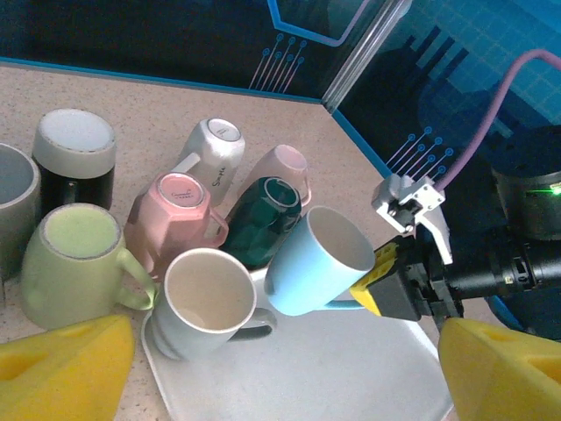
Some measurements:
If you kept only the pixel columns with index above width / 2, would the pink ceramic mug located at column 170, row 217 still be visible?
no
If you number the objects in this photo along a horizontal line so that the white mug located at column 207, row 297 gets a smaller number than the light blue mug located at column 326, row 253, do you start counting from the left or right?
left
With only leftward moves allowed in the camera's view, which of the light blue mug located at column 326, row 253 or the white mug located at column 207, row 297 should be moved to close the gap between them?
the light blue mug
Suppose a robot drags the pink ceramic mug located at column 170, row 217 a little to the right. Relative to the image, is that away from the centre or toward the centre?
toward the centre
